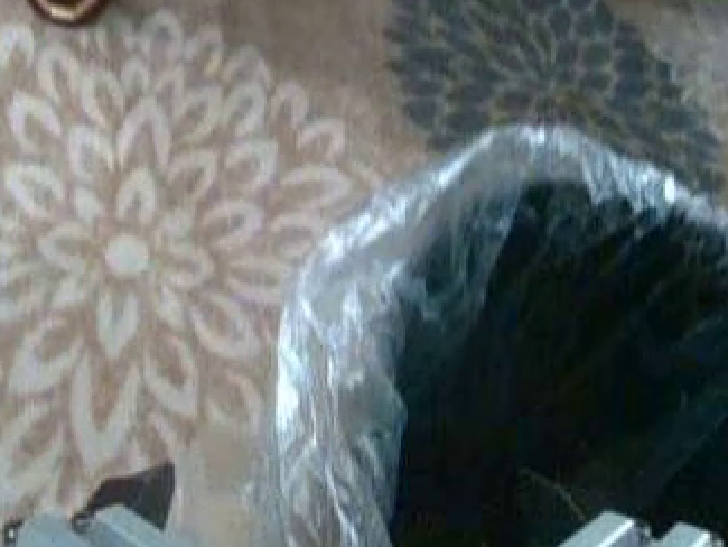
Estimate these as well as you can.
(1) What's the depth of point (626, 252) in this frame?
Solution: 28.8 cm.
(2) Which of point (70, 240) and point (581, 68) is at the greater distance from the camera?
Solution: Point (581, 68).
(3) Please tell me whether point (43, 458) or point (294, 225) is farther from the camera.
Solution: Point (294, 225).
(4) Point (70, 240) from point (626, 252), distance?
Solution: 38.1 cm.
